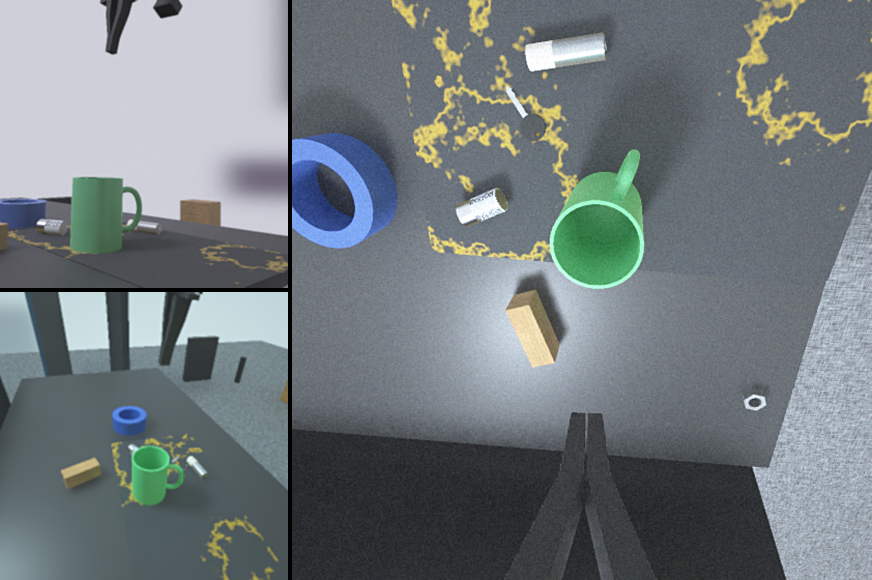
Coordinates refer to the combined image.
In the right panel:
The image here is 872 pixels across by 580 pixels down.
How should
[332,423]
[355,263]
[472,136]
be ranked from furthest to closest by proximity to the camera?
[332,423] > [355,263] > [472,136]

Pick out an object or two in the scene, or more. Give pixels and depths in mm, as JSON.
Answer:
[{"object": "key", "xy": [528, 120], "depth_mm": 387}, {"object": "battery", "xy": [482, 208], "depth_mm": 412}, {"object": "mug", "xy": [600, 230], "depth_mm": 432}, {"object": "nut", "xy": [752, 394], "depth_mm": 507}, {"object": "block", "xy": [533, 329], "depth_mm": 467}]

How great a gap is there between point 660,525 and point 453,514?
0.34m

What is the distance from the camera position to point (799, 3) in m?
0.32

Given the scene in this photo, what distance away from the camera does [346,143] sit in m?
0.40

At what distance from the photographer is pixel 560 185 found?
417mm

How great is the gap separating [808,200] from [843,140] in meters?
0.06

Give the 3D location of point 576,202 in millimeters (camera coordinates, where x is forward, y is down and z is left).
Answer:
(319, -72, 5)

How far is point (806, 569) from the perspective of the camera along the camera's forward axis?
1.98m

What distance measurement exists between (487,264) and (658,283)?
21.0cm

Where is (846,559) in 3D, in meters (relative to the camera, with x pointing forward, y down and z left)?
(1.902, 1.326, -1.301)

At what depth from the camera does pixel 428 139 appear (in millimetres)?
410

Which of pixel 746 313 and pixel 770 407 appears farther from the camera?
pixel 770 407

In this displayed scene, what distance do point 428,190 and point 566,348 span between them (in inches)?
10.25

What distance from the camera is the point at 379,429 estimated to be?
2.139 ft

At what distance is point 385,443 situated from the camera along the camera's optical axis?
0.76 metres

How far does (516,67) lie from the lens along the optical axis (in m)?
0.37

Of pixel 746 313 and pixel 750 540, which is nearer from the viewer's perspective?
pixel 746 313
